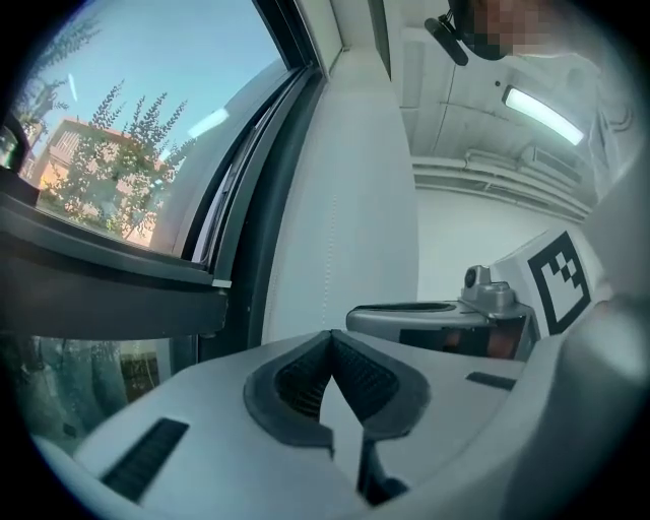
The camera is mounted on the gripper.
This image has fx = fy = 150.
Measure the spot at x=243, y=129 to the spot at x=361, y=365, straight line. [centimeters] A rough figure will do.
about 44 cm
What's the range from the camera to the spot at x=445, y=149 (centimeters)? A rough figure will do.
about 127 cm
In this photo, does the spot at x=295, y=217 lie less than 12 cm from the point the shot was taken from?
no
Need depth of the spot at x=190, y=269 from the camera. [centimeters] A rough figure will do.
about 15 cm
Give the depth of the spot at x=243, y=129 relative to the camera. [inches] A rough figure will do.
about 10 in
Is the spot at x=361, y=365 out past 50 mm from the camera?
yes
